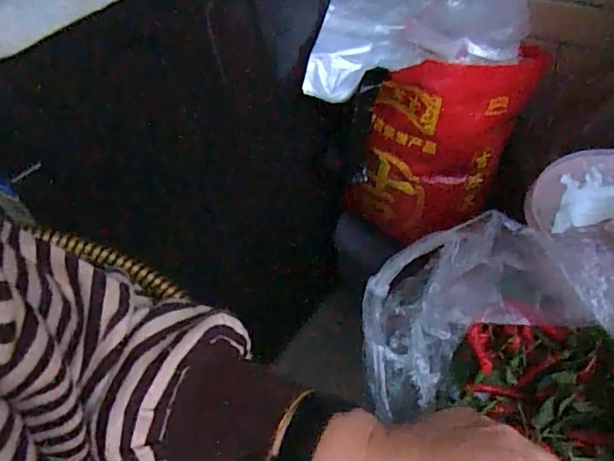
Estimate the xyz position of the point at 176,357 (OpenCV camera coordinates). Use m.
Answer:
(-0.078, 0.076, 0.316)

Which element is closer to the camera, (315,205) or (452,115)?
(452,115)

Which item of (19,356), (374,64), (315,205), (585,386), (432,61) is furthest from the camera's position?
(315,205)

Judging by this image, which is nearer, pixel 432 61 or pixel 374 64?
pixel 432 61

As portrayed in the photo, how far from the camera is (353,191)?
0.865m

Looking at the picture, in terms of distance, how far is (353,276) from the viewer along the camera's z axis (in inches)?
36.59

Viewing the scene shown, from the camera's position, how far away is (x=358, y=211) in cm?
87.9

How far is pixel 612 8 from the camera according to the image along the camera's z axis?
67.6 cm

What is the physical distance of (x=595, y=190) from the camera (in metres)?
0.435

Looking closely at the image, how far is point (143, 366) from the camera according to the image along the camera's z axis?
1.024 ft

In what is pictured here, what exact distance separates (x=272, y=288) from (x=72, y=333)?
658mm

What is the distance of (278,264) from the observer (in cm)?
94.5

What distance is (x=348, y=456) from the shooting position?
29.2cm

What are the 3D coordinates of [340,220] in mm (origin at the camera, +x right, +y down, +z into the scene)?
(60, -18, 896)

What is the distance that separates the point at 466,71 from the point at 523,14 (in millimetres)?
153

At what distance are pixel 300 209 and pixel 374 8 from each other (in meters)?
0.347

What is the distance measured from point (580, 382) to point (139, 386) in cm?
30.4

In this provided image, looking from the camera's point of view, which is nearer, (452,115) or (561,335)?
(561,335)

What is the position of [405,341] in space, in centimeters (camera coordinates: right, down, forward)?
(7.4, 8.2, 37.9)

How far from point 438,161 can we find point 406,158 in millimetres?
49

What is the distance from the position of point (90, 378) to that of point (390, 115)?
22.91 inches

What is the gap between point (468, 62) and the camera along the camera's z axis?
69.8 centimetres

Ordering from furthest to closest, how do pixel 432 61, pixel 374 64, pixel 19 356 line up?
pixel 374 64, pixel 432 61, pixel 19 356
